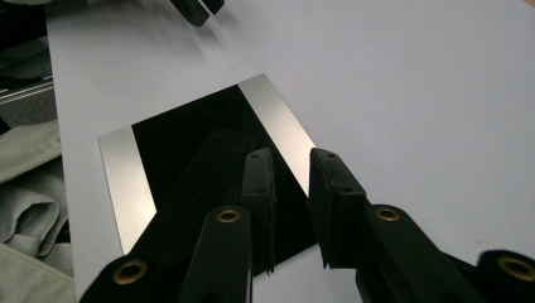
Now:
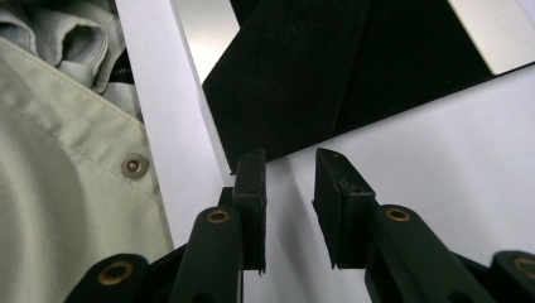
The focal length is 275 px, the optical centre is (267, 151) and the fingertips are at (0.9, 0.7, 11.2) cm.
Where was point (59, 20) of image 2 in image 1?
[19, 199]
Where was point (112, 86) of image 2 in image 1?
[58, 247]
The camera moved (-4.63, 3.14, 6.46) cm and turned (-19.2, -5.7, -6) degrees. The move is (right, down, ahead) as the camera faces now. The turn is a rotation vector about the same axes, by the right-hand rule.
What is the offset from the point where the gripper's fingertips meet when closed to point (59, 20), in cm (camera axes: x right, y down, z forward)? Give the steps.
Same point in image 1: (19, 199)
Lens distortion: small
Without the rotation = (19, 199) rotated by (19.2, 5.7, 6) degrees = (63, 83)
Shift in y = 83 - 20 = 63 px
Pixels from centre = 83 - 151 = -68 px
Depth = (focal length · move down - pixels from centre · move ahead) / shift = (275 · 3.14 - (-68) · 6.46) / 63 = (863.5 - (-439.28)) / 63 = 1302.78 / 63 = 20.7 cm
Right of the camera = (x - centre x) · depth / focal length = (59 - 267) · 20.7 / 275 = -15.7 cm
Down from the camera = (y - centre y) · depth / focal length = (20 - 151) · 20.7 / 275 = -9.9 cm
Offset = (right, down, depth) - fingertips = (-15.7, -9.9, 20.7) - (0.9, 0.7, 11.2) = (-16.6, -10.6, 9.5) cm
Would closing now pinch that exact spot? no
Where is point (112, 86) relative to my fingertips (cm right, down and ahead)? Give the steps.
Same point in image 1: (58, 247)
Lens distortion: small
Without the rotation = (58, 247) rotated by (19.2, 5.7, 6) degrees = (103, 130)
Shift in y = 130 - 86 = 44 px
Pixels from centre = 130 - 151 = -21 px
Depth = (focal length · move down - pixels from centre · move ahead) / shift = (275 · 3.14 - (-21) · 6.46) / 44 = (863.5 - (-135.66)) / 44 = 999.16 / 44 = 22.7 cm
Right of the camera = (x - centre x) · depth / focal length = (112 - 267) · 22.7 / 275 = -12.8 cm
Down from the camera = (y - centre y) · depth / focal length = (86 - 151) · 22.7 / 275 = -5.4 cm
Offset = (right, down, depth) - fingertips = (-12.8, -5.4, 22.7) - (0.9, 0.7, 11.2) = (-13.7, -6.1, 11.5) cm
Would closing now pinch that exact spot? no
